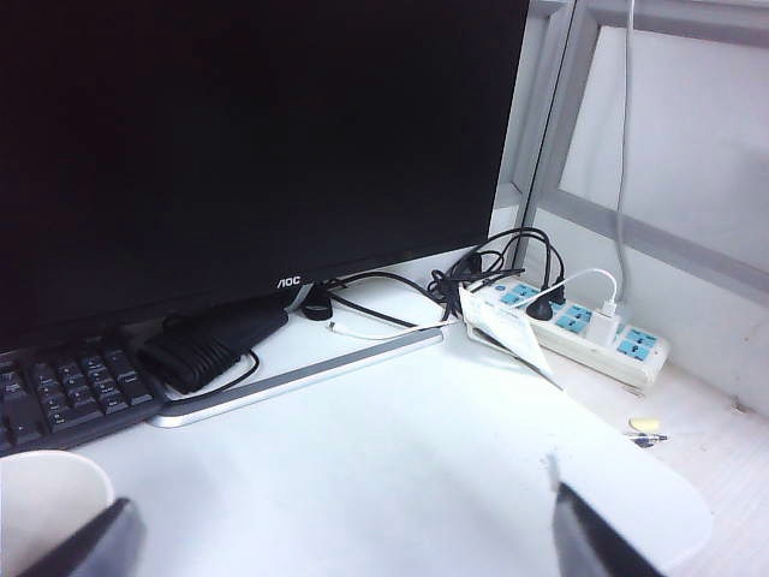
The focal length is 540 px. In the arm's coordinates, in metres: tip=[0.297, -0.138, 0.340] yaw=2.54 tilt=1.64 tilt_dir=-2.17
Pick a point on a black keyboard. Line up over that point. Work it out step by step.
Black keyboard: pixel (65, 397)
Going straight down, the gripper lands: below the image
Gap right in the image ≈ -0.245 m
Gap up in the image ≈ 0.300 m
Image right, in the arm's axes = (cos(yaw), sin(yaw)) = (cos(2.54), sin(2.54)) = (-0.824, 0.566)
Image up, in the arm's axes = (-sin(yaw), cos(yaw)) = (-0.566, -0.824)
Move = gap right × image right + gap up × image up = -0.245 × (-0.824, 0.566) + 0.300 × (-0.566, -0.824) = (0.032, -0.386) m
Goal = tip + move = (0.297, -0.138) + (0.032, -0.386) = (0.329, -0.524) m
Distance to move = √(0.032² + (-0.386)²) = 0.387 m
Already lined up (within 0.02 m)? 0.387 ≥ 0.02, so no
